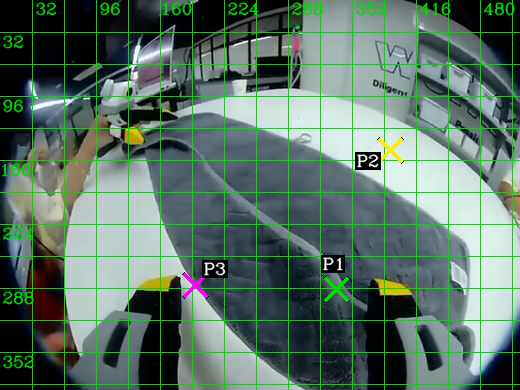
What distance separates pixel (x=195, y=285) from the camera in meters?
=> ~0.121 meters
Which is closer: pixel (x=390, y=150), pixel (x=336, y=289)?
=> Pixel (x=336, y=289)
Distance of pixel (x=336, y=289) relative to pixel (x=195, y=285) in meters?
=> ~0.111 meters
